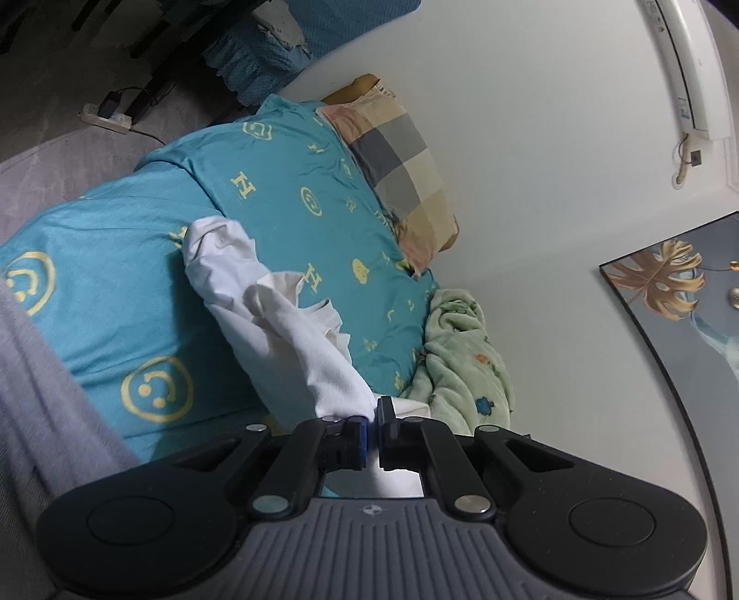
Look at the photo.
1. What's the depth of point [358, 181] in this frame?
1.038 m
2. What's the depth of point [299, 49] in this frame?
0.934 m
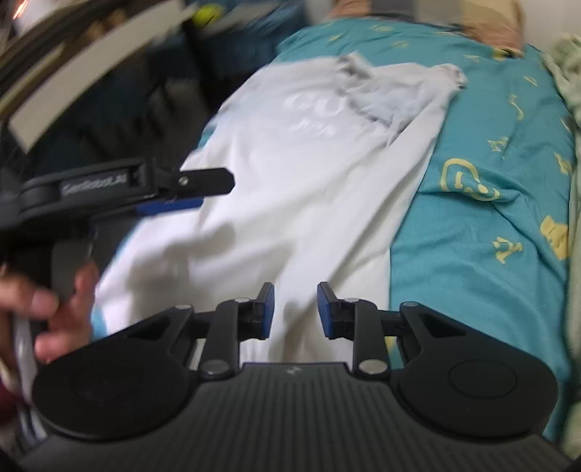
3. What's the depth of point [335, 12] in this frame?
0.773 m
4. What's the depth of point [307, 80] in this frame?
0.446 m
